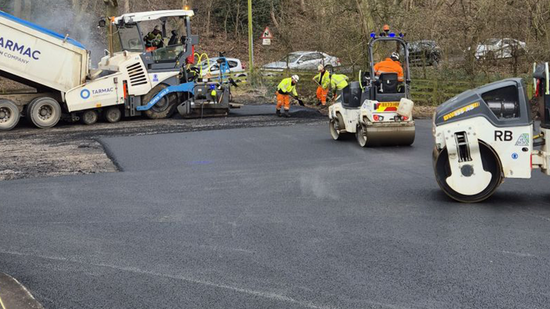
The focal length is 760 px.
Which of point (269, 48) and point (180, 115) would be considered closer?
point (180, 115)

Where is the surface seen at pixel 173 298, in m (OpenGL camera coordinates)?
(-0.72, -1.01, -5.37)

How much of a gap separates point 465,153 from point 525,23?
13.6 m

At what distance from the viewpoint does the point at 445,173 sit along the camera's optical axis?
885 centimetres

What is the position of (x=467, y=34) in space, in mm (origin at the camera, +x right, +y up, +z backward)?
(5482, 3422, -21996)

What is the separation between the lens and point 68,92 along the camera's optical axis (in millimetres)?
18339

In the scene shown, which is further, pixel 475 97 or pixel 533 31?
pixel 533 31

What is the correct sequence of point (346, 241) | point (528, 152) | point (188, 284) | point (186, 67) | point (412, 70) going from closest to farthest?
1. point (188, 284)
2. point (346, 241)
3. point (528, 152)
4. point (186, 67)
5. point (412, 70)

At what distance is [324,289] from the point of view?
559 cm

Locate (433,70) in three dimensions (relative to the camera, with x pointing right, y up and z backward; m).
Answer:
(4.79, 2.54, -23.30)

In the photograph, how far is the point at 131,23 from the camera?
63.4 ft

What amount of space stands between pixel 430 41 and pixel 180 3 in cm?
2293

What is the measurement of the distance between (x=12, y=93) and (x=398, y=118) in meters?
10.1

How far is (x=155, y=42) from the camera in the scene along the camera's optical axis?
19.8 metres

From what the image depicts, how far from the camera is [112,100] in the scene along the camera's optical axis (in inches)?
750

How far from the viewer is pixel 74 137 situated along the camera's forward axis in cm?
1591

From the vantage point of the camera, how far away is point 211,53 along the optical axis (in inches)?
1616

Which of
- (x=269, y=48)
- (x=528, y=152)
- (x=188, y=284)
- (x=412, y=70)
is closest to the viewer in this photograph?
(x=188, y=284)

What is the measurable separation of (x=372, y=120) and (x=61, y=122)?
30.6ft

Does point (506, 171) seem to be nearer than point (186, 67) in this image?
Yes

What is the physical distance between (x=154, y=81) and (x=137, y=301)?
14768 millimetres

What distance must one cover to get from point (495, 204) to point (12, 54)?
12750 millimetres

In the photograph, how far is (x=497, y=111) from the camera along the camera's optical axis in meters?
8.63
